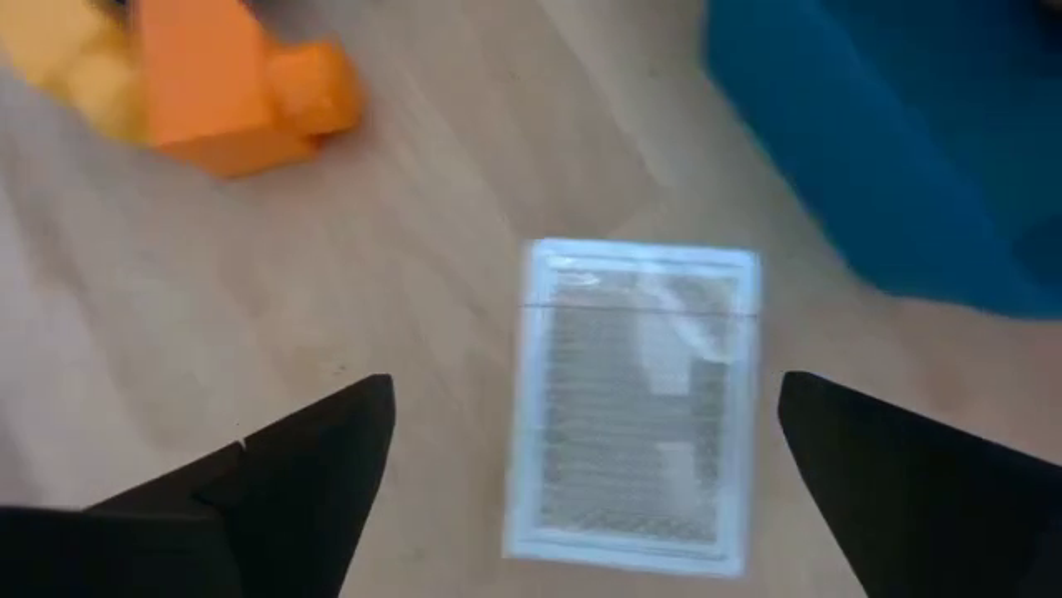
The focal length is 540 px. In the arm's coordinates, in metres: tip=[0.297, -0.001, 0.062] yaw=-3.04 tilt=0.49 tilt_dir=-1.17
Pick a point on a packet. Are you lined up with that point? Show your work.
Packet: at (633, 399)
Spot straight below the gripper: (596, 381)
Gap right in the image: about 0.012 m
Gap up in the image: about -0.005 m
Image right, in the arm's axes = (cos(yaw), sin(yaw)) = (cos(-3.04), sin(-3.04)) = (-0.995, -0.101)
Image up, in the arm's axes = (-sin(yaw), cos(yaw)) = (0.101, -0.995)
Move = gap right * image right + gap up * image up = 0.012 * (-0.995, -0.101) + (-0.005) * (0.101, -0.995) = (-0.012, 0.004) m
Target = tip + move = (0.297, -0.001) + (-0.012, 0.004) = (0.285, 0.003) m
Distance to move = sqrt((-0.012)^2 + 0.004^2) = 0.013 m
Lined up (within 0.02 m)? 0.013 < 0.02, so yes
